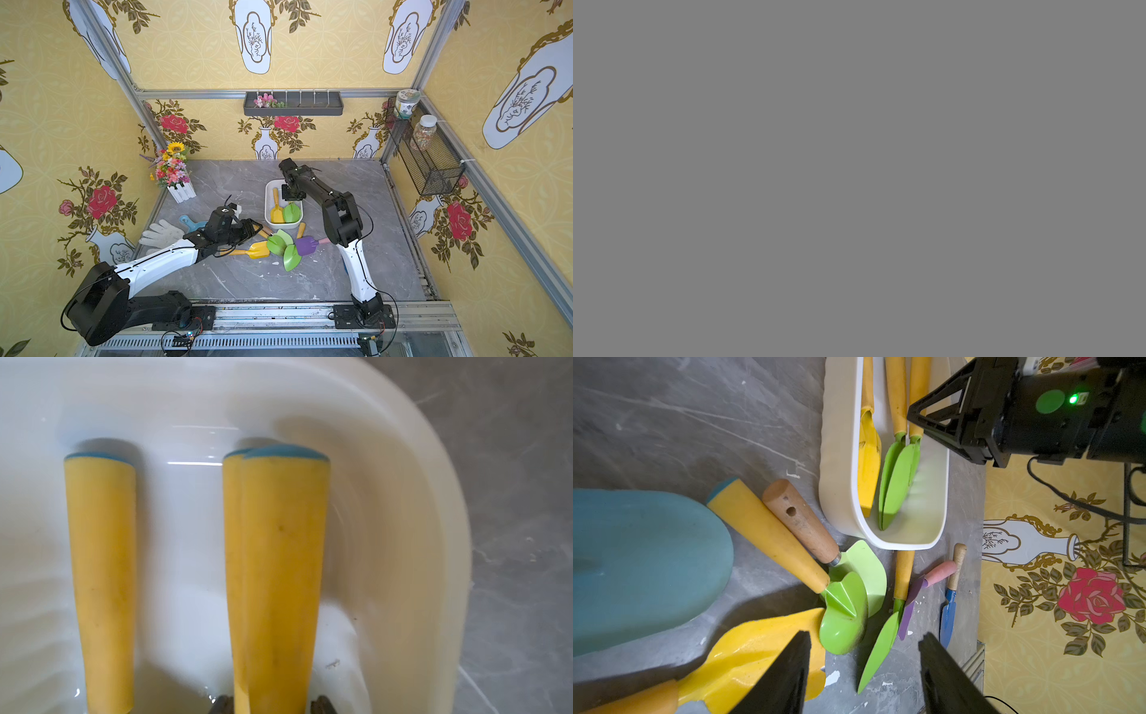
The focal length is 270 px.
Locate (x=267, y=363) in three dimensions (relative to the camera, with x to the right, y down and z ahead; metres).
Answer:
(-0.004, -0.034, 0.061)

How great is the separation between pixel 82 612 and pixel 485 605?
17.7 centimetres

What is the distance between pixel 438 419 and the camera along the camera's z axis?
12.7 cm

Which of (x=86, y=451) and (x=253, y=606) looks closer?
(x=253, y=606)

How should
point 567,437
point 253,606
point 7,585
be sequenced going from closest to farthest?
1. point 253,606
2. point 7,585
3. point 567,437

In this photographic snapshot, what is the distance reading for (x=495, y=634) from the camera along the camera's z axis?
0.438 feet

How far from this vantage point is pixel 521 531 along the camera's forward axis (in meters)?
0.130

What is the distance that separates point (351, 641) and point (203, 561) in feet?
0.260

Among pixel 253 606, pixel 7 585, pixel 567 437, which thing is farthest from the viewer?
pixel 567 437

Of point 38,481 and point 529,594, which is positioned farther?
point 529,594

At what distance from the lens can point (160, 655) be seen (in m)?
0.131

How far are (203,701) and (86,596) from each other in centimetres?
7.6

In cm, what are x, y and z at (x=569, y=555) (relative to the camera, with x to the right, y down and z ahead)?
(12.6, 0.9, 13.1)

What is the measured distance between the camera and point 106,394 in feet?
0.245

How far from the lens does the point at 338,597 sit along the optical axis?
12.8cm

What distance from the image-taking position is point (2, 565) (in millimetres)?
100

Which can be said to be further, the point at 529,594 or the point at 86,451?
the point at 529,594

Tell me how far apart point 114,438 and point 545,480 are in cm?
18.1

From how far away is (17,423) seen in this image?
0.081m

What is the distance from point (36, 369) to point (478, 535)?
165mm

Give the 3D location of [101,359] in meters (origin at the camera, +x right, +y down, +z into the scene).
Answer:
(-0.042, -0.037, 0.062)

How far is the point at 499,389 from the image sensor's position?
12.6 centimetres

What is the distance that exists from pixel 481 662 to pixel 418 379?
0.126 metres
